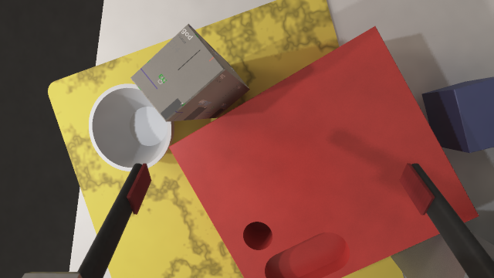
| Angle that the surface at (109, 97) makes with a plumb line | 13° |
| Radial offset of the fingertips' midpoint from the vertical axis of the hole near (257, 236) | 0.077 meters |
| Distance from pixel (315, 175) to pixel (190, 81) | 0.120 meters |
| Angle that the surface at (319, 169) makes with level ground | 0° |
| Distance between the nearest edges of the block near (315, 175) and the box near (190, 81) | 0.007 meters |
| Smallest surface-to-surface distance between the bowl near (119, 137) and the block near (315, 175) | 0.009 meters |
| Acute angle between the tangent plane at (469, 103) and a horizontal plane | 0° |
